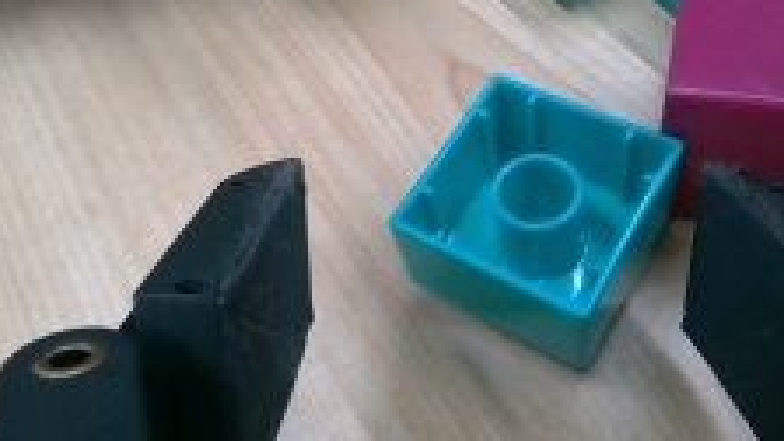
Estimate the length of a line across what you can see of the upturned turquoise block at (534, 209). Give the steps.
Real size ≈ 3.6 cm
Opposite edges: (479, 314), (589, 107)
Size in pixels = sqrt((589 - 479)^2 + (314 - 107)^2) = 234 px
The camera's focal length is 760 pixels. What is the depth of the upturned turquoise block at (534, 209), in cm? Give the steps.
Distance from the camera = focal length * real size / size in pixels = 760 * 3.6 / 234 = 11.7 cm
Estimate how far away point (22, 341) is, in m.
0.135
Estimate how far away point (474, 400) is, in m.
0.116
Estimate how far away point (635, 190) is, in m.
0.116
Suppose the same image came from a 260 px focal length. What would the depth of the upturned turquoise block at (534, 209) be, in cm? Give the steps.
Distance from the camera = focal length * real size / size in pixels = 260 * 3.6 / 234 = 4.0 cm
